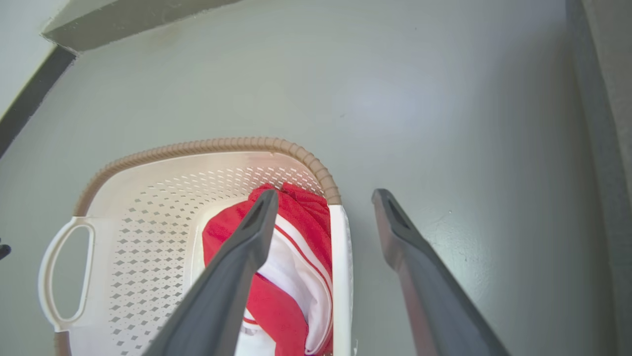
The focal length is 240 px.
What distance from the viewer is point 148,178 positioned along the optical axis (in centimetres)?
25.2
